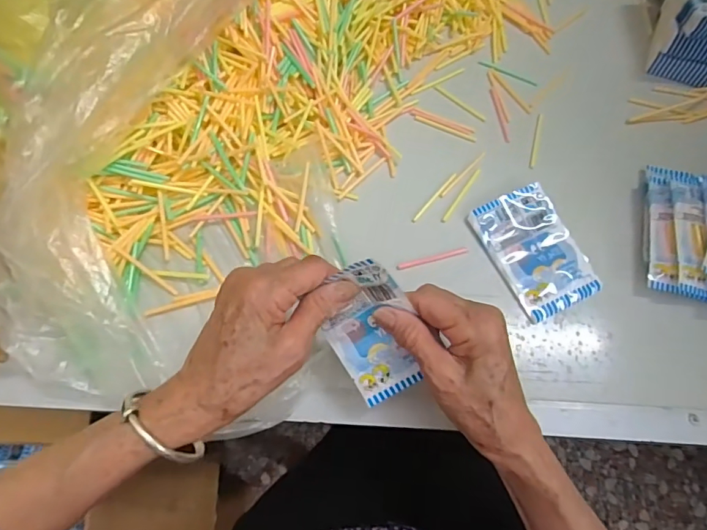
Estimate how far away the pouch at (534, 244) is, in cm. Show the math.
Edges: (499, 197), (569, 307)
Physical size ~ 11.2 cm
Size in pixels = sqrt((569 - 499)**2 + (307 - 197)**2) = 130 px
Focal length ~ 470 px
Depth = focal length * physical size / size in pixels = 470 * 11.2 / 130 = 40.5 cm
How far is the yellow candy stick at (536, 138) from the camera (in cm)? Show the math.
Edges: (541, 113), (531, 169)
Physical size ~ 5.4 cm
Size in pixels = sqrt((541 - 531)**2 + (169 - 113)**2) = 57 px
Depth = focal length * physical size / size in pixels = 470 * 5.4 / 57 = 44.5 cm
